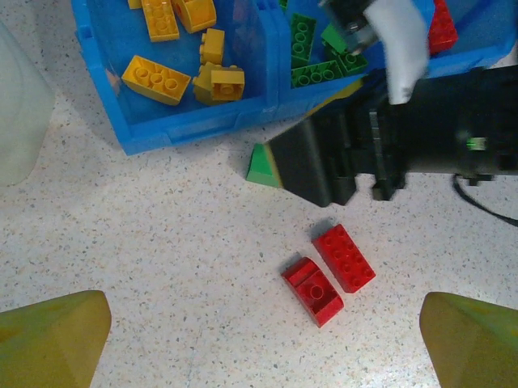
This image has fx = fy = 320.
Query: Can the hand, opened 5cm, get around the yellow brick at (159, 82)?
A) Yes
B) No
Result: A
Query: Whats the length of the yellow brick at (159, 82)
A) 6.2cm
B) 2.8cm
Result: A
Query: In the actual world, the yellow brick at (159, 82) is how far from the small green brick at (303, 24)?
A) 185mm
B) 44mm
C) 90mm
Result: A
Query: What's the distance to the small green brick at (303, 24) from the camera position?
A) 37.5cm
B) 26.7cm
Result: A
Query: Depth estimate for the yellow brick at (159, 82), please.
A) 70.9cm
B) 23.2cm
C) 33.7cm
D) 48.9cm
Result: C
